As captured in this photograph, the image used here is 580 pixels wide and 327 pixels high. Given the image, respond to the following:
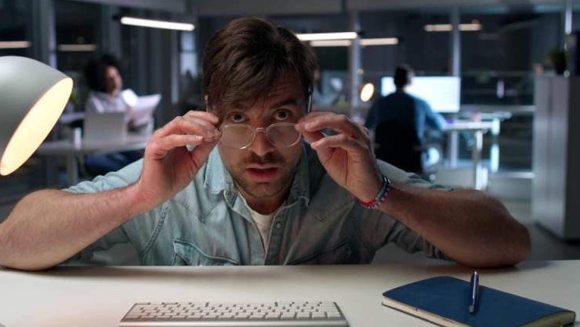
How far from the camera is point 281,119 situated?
1.67 meters

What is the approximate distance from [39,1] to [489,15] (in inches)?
204

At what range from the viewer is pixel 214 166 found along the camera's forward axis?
70.3 inches

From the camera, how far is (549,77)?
5.87 m

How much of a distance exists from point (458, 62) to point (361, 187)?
6.53 m

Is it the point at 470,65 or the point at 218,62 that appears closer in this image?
the point at 218,62

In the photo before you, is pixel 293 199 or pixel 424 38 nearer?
pixel 293 199

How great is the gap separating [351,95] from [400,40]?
85 centimetres

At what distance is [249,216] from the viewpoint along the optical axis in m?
1.72

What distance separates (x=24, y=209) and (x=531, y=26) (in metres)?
7.56

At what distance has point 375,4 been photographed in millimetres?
7661

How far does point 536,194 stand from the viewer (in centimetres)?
621

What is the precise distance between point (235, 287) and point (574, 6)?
6.96 m

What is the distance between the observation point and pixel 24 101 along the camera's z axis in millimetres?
984

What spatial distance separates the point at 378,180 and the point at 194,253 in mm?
520

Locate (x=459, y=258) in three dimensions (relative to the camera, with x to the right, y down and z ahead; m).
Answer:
(0.41, 0.23, 1.64)

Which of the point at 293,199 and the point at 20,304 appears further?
the point at 293,199

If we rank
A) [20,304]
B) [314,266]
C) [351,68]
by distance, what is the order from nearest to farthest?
1. [20,304]
2. [314,266]
3. [351,68]

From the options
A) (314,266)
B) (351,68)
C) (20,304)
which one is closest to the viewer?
(20,304)

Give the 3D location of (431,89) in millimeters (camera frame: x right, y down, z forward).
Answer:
(1524, -791, 7306)

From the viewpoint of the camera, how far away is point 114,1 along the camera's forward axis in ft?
21.7

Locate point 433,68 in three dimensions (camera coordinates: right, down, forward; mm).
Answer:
(1733, -1154, 8213)

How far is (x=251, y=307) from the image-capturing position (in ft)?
4.20
